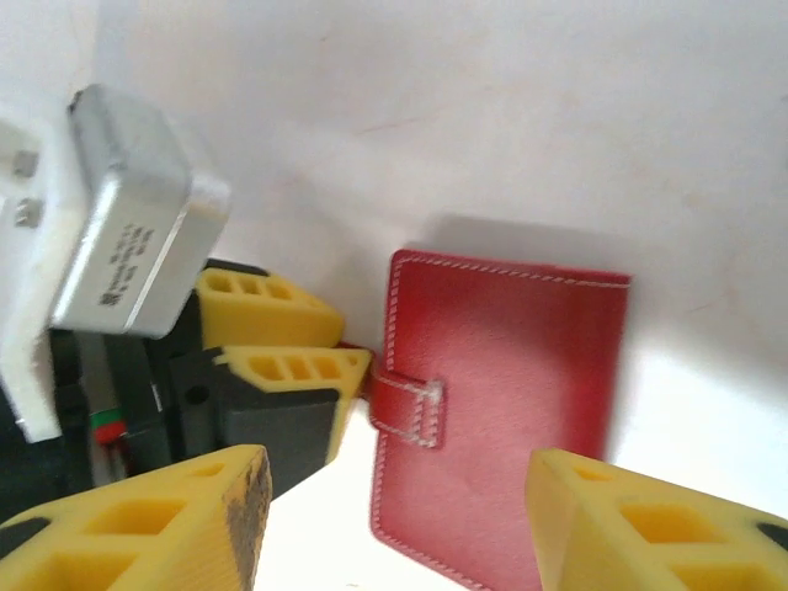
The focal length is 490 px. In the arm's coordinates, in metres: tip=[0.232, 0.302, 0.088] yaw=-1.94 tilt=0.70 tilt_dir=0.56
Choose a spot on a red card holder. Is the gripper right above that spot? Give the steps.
Red card holder: pixel (496, 366)
Where the gripper would land: (511, 398)
Error right in the image ≈ -0.005 m
Error up in the image ≈ 0.009 m
Image right, in the arm's axes = (cos(yaw), sin(yaw)) = (cos(-1.94), sin(-1.94)) = (-0.361, -0.933)
Image up, in the arm's axes = (-sin(yaw), cos(yaw)) = (0.933, -0.361)
Move = error right × image right + error up × image up = -0.005 × (-0.361, -0.933) + 0.009 × (0.933, -0.361) = (0.010, 0.001) m
New position = tip + move = (0.232, 0.302) + (0.010, 0.001) = (0.242, 0.303) m
Length of the move = √(0.010² + 0.001²) = 0.010 m
Lined up (within 0.02 m)? 0.010 < 0.02, so yes
